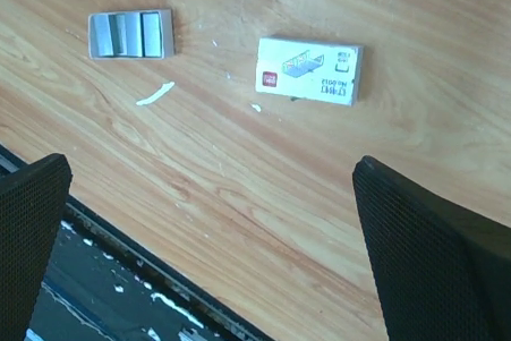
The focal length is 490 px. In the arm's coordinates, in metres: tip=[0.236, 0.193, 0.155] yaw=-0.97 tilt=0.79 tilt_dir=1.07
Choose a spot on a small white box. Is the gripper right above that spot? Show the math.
Small white box: pixel (308, 69)
Spot straight below the gripper: (315, 99)
Offset right in the image ≈ -0.005 m
Offset up in the image ≈ 0.016 m
Image right, in the arm's axes = (cos(yaw), sin(yaw)) = (cos(-0.97), sin(-0.97)) = (0.565, -0.825)
Image up, in the arm's axes = (-sin(yaw), cos(yaw)) = (0.825, 0.565)
Move = offset right * image right + offset up * image up = -0.005 * (0.565, -0.825) + 0.016 * (0.825, 0.565) = (0.010, 0.013) m
New position = tip + move = (0.236, 0.193) + (0.010, 0.013) = (0.246, 0.206) m
Distance to move = sqrt(0.010^2 + 0.013^2) = 0.016 m
Lined up (within 0.02 m)? 0.016 < 0.02, so yes
